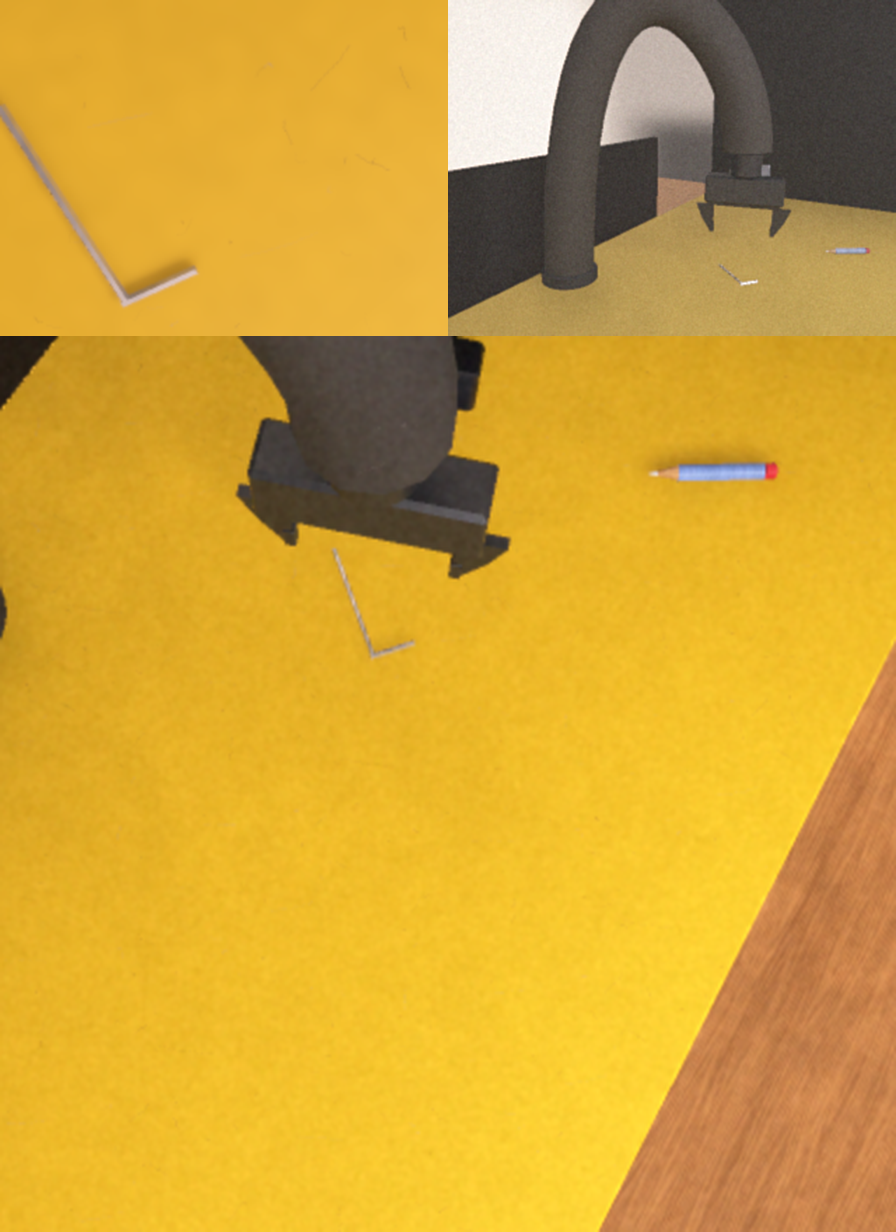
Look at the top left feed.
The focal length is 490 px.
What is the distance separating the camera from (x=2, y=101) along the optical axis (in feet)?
0.48

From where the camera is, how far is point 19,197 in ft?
0.51

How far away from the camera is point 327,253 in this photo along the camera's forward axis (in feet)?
0.58

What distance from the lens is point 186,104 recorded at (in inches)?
6.06

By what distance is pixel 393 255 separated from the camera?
17.9 centimetres
